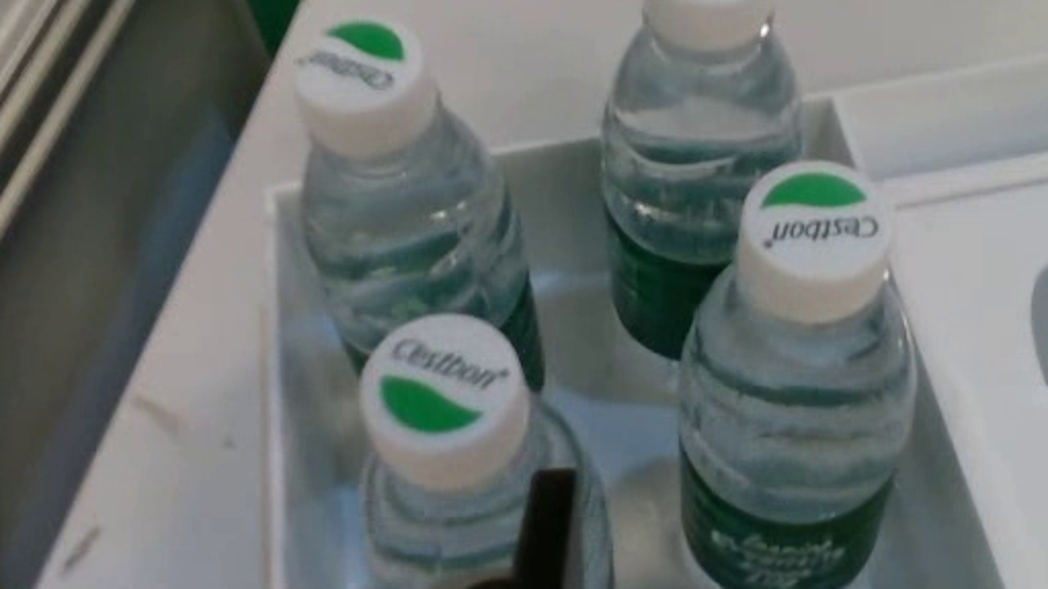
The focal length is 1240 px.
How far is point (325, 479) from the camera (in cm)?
41.1
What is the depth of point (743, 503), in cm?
31.7
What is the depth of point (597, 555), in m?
0.315
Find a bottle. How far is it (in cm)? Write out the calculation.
Position in the image: (409, 220)
Endpoints: (304, 230), (508, 194)
Size in pixels = sqrt((508 - 304)**2 + (230 - 194)**2) = 207 px
Actual size ~ 5.4 cm
Depth = focal length * actual size / size in pixels = 1240 * 5.4 / 207 = 32.3 cm
